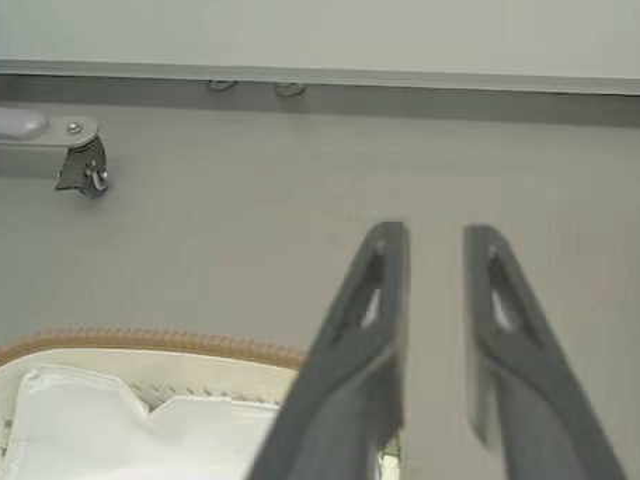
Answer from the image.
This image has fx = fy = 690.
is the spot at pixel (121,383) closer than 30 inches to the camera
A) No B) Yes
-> B
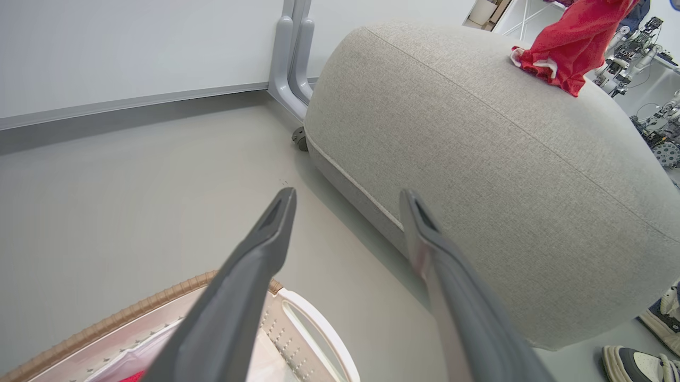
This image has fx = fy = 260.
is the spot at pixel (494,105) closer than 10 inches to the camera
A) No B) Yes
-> A
